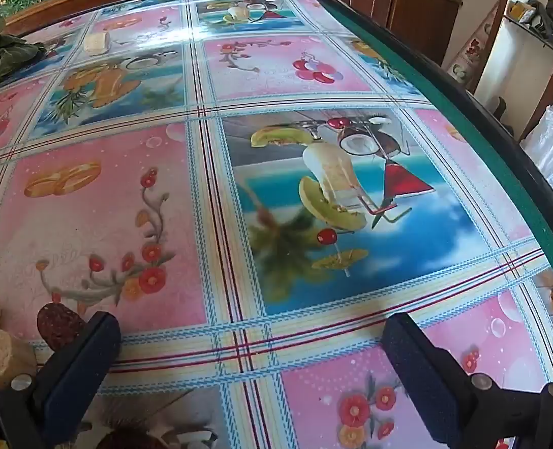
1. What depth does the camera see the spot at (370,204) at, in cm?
15.2
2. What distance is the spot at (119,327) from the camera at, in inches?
4.2
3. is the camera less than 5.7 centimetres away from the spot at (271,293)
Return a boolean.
false
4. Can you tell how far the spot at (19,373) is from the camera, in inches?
3.1
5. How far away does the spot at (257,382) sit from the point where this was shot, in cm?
10.0
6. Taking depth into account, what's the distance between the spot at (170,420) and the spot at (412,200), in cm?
15.2
